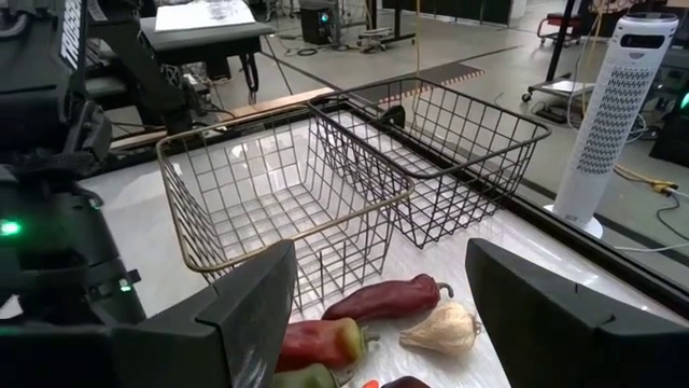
### If the pale bulb were pushed straight away from the red-green pepper at pixel column 318, row 344, which way would it move from the camera's view, left or right?
right

### Would it be wrong to deny that the red-green pepper at pixel column 318, row 344 is to the left of the pale bulb, from the camera's perspective?
yes

